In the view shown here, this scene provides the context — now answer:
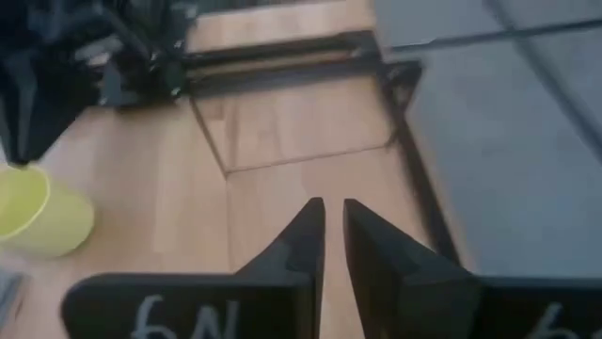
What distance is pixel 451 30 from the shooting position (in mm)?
1708

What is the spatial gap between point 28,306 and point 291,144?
1.189 ft

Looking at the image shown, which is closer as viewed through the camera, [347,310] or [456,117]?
[347,310]

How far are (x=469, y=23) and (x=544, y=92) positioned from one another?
58.3 centimetres

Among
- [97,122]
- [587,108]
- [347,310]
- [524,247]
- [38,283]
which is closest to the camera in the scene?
[347,310]

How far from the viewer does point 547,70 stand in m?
1.535

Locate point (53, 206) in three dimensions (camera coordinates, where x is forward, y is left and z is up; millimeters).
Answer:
(306, 251, -37)

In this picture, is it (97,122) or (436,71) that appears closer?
(97,122)

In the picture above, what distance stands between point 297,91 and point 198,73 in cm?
15.9

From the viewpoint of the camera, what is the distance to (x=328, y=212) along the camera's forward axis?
0.337 m

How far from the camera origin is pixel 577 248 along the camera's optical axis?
1085mm

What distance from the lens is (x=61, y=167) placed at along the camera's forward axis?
1.416 feet

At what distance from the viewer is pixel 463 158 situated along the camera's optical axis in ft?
4.257

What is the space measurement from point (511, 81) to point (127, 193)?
5.739 feet

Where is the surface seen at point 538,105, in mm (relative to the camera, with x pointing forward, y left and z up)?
(1418, -1116, 302)

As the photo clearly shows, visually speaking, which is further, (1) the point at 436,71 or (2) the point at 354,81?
(1) the point at 436,71

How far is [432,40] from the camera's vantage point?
1670 millimetres

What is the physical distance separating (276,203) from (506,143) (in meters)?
1.354

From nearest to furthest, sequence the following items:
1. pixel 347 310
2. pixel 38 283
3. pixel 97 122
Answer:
pixel 347 310
pixel 38 283
pixel 97 122

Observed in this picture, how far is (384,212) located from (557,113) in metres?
1.550

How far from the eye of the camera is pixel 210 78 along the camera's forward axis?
1.554 feet

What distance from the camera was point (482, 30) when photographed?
1701 mm

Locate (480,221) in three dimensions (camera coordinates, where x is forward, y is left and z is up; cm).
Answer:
(116.1, -68.7, -19.6)
